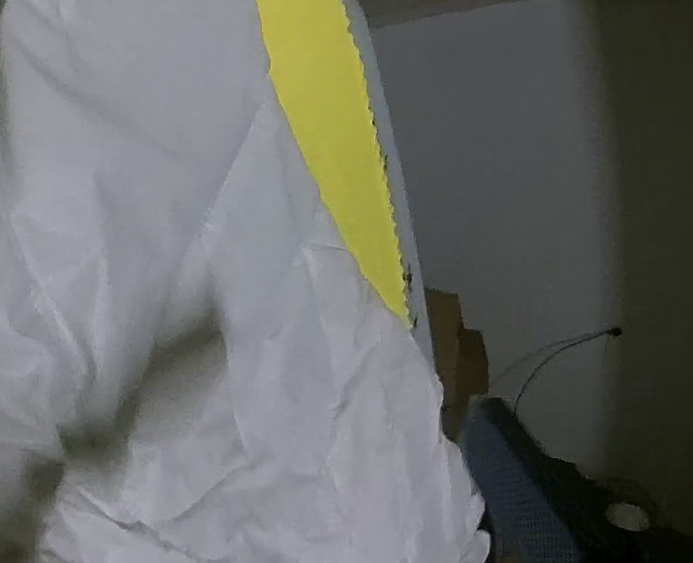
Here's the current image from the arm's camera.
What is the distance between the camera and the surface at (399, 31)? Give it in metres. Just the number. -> 1.60
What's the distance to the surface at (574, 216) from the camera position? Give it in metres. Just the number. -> 1.69
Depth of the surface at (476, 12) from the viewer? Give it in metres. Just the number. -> 1.50
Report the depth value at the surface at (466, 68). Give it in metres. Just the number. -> 1.59
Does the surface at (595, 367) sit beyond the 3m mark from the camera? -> No.
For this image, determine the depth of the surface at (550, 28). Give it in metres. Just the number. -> 1.47
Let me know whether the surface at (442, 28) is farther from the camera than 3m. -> No.
